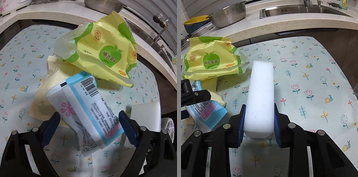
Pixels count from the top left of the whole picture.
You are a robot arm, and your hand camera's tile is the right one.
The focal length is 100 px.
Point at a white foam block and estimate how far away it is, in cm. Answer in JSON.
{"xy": [260, 96], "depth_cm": 11.2}
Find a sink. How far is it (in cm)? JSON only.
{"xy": [303, 9], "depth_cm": 58.2}
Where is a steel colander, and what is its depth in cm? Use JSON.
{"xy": [228, 15], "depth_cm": 43.1}
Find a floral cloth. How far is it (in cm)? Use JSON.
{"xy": [314, 79], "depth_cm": 18.8}
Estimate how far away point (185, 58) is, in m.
0.183
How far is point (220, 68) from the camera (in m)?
0.215
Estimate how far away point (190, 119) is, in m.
0.196
